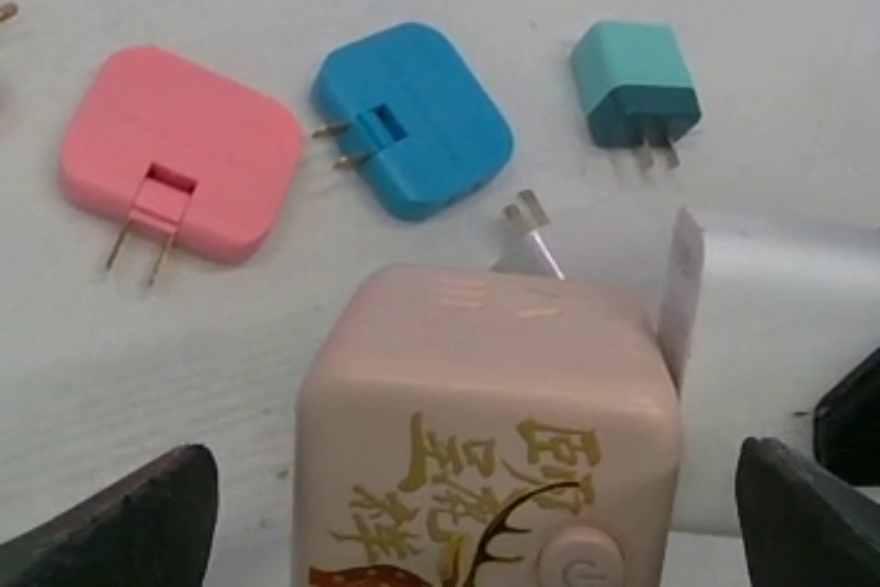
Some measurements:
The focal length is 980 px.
Reading the camera's view from left to right, is the gripper reached before the pink plug?
no
If the arm must approach the pink plug from the side without crossing over the blue socket block at 408,116 in the image, should it come from the left or right?
left
